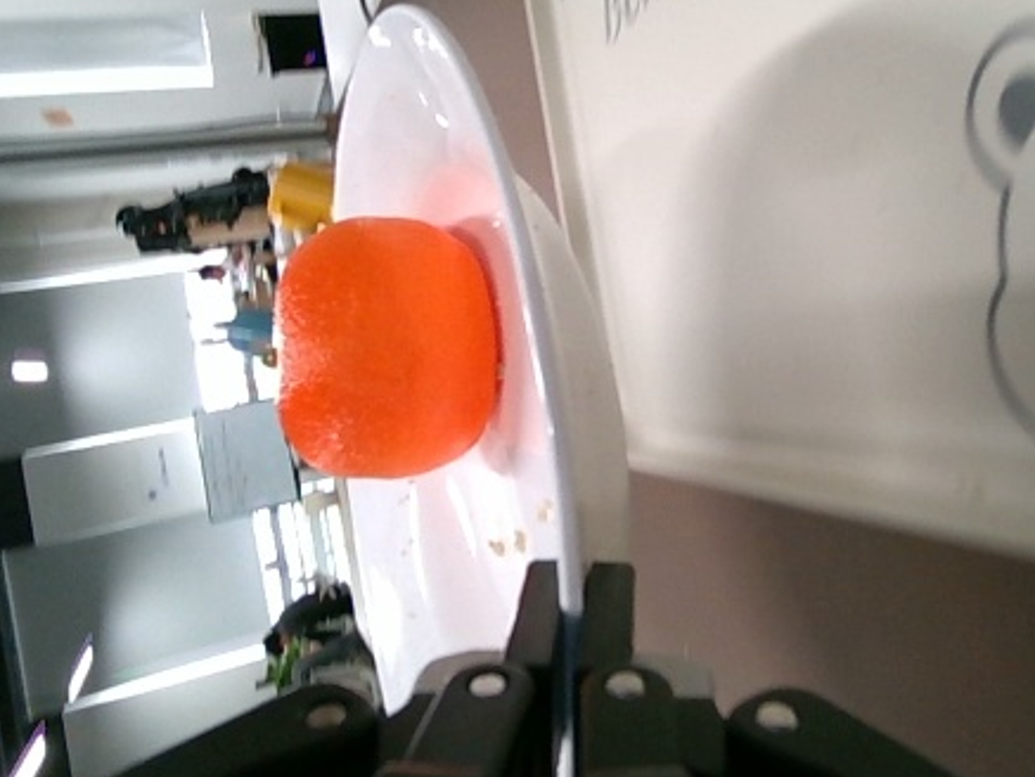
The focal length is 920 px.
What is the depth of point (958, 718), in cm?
24.0
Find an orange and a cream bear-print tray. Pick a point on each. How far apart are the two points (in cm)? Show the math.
Orange: pixel (384, 299), depth: about 21.3 cm
Cream bear-print tray: pixel (967, 39), depth: about 20.1 cm
Difference across the image: about 14.3 cm
Depth difference = 21.3 - 20.1 = 1.2 cm
Straight-line distance = sqrt(difference across the image^2 + depth difference^2) = sqrt(14.3^2 + 1.2^2) = 14.4 cm
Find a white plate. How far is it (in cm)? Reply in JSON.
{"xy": [446, 541], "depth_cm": 27.1}
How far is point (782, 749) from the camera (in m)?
0.10
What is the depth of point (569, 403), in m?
0.14
